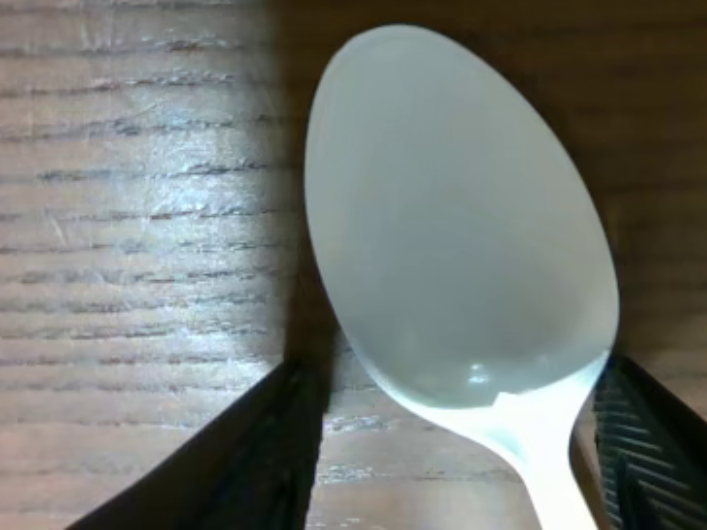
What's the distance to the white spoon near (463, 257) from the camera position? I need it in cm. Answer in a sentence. I'd say 8.1 centimeters.
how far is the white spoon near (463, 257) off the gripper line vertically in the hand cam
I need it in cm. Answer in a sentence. Go 2.8 centimeters up.
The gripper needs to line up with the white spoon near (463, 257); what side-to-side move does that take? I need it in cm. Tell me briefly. Roughly 0.2 centimeters to the right.
